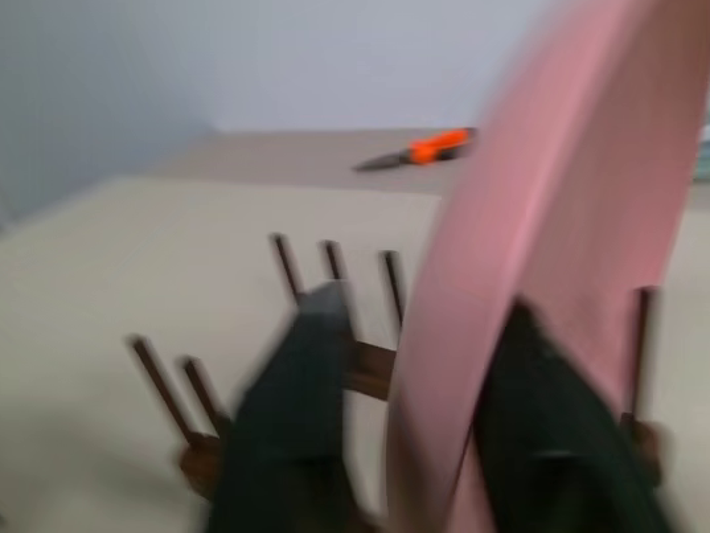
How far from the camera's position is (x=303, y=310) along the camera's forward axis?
3.21 inches

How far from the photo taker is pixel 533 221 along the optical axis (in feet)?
0.216

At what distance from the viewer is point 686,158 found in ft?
0.614

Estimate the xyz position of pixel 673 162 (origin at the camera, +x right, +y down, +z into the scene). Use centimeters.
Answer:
(11.4, -3.7, 18.6)

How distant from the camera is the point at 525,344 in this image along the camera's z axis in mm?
68

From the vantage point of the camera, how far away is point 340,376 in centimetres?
6.5

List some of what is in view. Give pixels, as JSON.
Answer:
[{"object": "plate", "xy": [567, 212]}]

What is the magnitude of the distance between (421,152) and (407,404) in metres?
0.562

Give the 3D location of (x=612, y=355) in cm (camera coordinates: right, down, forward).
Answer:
(9.4, 3.2, 19.0)

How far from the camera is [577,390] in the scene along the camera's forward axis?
0.207 ft

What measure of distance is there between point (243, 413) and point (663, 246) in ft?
0.628

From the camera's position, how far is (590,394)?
63 mm

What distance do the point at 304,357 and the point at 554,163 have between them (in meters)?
0.040

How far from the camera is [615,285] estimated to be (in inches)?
7.52
